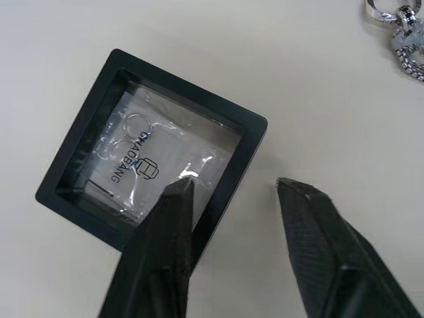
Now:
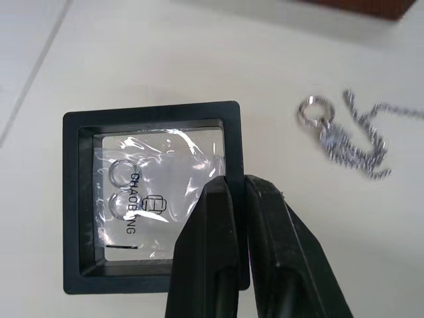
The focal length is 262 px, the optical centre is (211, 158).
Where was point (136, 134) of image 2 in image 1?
moved
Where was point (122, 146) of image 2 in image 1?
moved
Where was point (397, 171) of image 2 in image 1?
out of view
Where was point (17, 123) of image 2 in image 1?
out of view
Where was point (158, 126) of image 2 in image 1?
moved
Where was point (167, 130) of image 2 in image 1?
moved
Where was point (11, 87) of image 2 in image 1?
out of view
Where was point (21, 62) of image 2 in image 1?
out of view
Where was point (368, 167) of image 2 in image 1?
out of view
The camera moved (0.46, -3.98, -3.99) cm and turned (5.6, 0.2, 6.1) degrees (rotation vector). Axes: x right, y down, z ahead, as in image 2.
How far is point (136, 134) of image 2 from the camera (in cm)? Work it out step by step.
In image 1: it moved, so can't triangulate
Depth ≈ 10.7 cm
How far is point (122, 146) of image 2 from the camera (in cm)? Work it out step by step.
In image 1: it moved, so can't triangulate
Depth ≈ 10.6 cm
